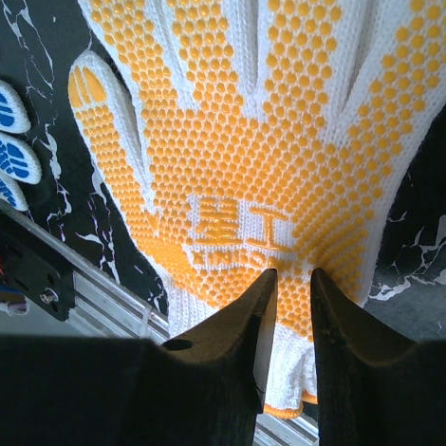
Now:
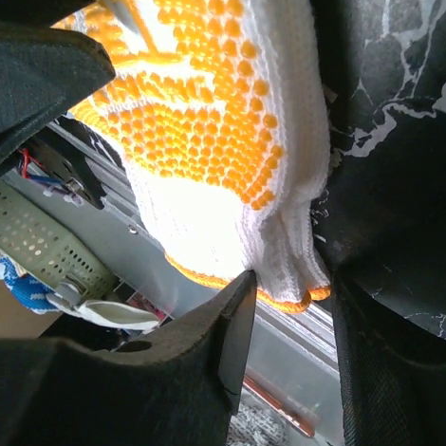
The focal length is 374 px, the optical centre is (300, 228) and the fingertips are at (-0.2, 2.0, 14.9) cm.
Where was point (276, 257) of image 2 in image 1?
[296, 373]
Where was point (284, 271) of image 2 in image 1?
[295, 384]
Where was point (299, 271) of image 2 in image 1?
[304, 386]
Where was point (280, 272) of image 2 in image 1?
[293, 384]
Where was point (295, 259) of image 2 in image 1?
[304, 379]
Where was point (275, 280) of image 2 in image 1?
[288, 390]
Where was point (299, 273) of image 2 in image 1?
[303, 387]
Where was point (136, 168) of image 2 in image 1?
[200, 303]
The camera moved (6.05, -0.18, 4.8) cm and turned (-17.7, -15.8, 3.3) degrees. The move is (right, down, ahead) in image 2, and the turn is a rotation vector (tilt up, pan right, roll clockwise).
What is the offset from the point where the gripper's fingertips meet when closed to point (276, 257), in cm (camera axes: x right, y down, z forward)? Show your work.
In image 1: (296, 373)
Lens distortion: small
Without the rotation = (296, 373) rotated by (17.7, 15.8, -3.3) degrees = (404, 250)
Shift in x = 404 − 276 = 128 px
Pixels from centre = 404 − 300 = 104 px
Depth = (focal length × move right − pixels from centre × move ahead) ÷ shift = (374 × 6.05 − 104 × 4.8) ÷ 128 = (2262.7 − 499.2) ÷ 128 = 1763.5 ÷ 128 = 13.8 cm
Right of the camera = (x − centre x) × depth ÷ focal length = (276 − 300) × 13.8 ÷ 374 = -0.9 cm
Down from the camera = (y − centre y) × depth ÷ focal length = (257 − 228) × 13.8 ÷ 374 = 1.1 cm
Offset = (right, down, depth) − fingertips = (-0.9, 1.1, 13.8) − (-0.2, 2.0, 14.9) = (-0.7, -0.9, -1.1) cm
Would the fingertips close on that exact spot? maybe
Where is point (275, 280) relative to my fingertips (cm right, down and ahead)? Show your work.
In image 1: (288, 390)
Lens distortion: small
Without the rotation = (288, 390) rotated by (17.7, 15.8, -3.3) degrees = (396, 265)
Shift in x = 396 − 275 = 121 px
Pixels from centre = 396 − 300 = 96 px
Depth = (focal length × move right − pixels from centre × move ahead) ÷ shift = (374 × 6.05 − 96 × 4.8) ÷ 121 = (2262.7 − 460.8) ÷ 121 = 1801.9 ÷ 121 = 14.9 cm
Right of the camera = (x − centre x) × depth ÷ focal length = (275 − 300) × 14.9 ÷ 374 = -1.0 cm
Down from the camera = (y − centre y) × depth ÷ focal length = (280 − 228) × 14.9 ÷ 374 = 2.1 cm
Offset = (right, down, depth) − fingertips = (-1.0, 2.1, 14.9) − (-0.2, 2.0, 14.9) = (-0.8, 0.1, 0.0) cm
Would the fingertips close on that exact spot? yes
